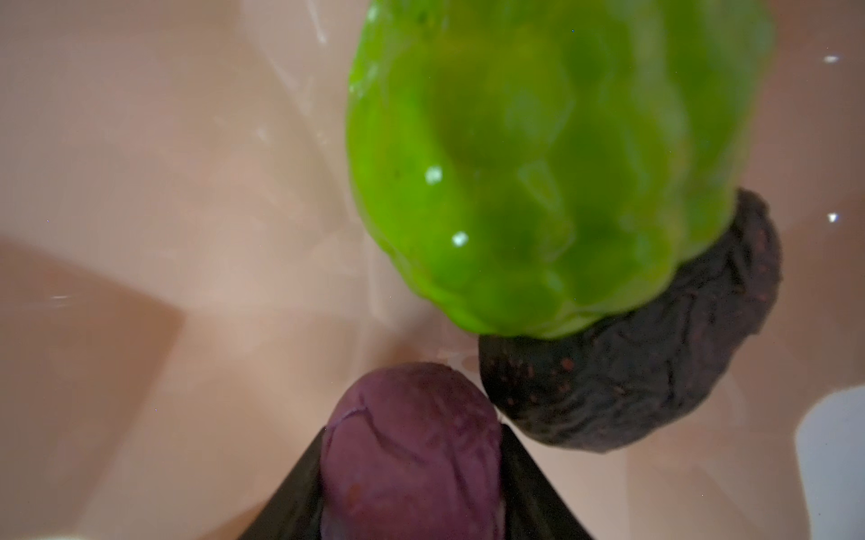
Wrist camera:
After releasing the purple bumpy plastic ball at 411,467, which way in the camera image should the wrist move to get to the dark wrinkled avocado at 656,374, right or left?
right
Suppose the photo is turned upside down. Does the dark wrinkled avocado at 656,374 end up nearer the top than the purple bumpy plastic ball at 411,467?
no
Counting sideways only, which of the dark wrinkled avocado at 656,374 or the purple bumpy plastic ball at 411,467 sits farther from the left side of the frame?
the dark wrinkled avocado
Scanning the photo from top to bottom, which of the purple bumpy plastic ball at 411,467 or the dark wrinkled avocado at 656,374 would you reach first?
the dark wrinkled avocado
